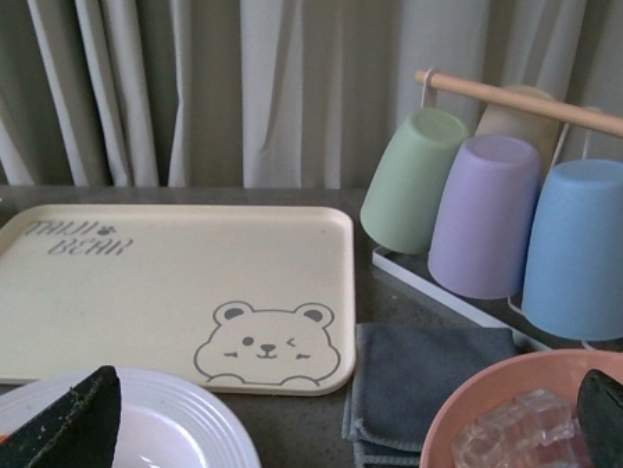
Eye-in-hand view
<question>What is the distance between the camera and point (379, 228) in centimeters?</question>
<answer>47.3 centimetres.</answer>
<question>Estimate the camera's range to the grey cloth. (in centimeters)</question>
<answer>39.1 centimetres.</answer>
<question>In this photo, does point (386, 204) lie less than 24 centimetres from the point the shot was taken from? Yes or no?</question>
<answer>No.</answer>
